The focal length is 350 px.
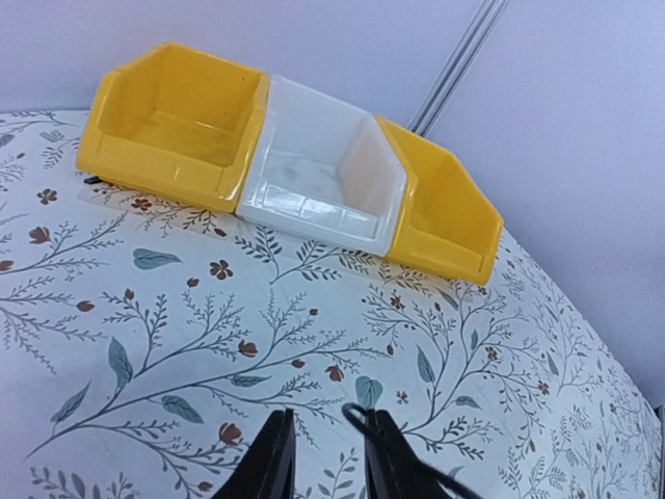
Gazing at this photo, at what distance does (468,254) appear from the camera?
0.308 meters

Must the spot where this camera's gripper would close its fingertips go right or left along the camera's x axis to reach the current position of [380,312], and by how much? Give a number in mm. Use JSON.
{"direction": "right", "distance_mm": 39}

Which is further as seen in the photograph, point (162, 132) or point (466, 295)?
point (466, 295)

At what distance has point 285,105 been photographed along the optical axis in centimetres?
35.2

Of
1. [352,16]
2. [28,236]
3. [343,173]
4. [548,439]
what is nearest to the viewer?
[28,236]

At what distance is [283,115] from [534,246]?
1.542ft

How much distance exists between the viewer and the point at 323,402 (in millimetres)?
190

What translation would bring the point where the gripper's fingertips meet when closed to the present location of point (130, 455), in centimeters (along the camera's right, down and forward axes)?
(-9.0, 4.3, 2.9)

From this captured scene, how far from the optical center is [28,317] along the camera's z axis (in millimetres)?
139

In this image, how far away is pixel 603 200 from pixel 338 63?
0.473m

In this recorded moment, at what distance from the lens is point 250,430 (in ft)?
0.523

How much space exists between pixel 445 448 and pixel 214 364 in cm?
15.5

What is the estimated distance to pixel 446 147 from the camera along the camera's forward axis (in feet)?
2.211

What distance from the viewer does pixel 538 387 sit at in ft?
0.930

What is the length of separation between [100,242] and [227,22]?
295 millimetres

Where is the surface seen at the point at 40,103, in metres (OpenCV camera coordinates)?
(-0.309, -0.151, 0.270)

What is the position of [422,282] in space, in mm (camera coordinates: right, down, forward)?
(87, 35, 324)

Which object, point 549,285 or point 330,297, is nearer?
point 330,297

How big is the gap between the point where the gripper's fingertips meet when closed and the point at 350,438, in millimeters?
104

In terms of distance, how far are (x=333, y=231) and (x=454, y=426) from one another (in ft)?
0.545

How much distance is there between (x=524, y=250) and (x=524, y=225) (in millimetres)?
58

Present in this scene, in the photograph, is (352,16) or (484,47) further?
(484,47)

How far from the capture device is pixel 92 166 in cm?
19.7

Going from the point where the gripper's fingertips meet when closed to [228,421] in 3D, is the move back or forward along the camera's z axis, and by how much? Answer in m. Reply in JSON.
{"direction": "forward", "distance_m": 0.064}

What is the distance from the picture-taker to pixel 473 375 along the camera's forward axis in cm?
25.9

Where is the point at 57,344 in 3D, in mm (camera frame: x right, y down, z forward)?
(-139, 51, 139)

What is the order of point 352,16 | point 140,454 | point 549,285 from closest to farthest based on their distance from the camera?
1. point 140,454
2. point 352,16
3. point 549,285
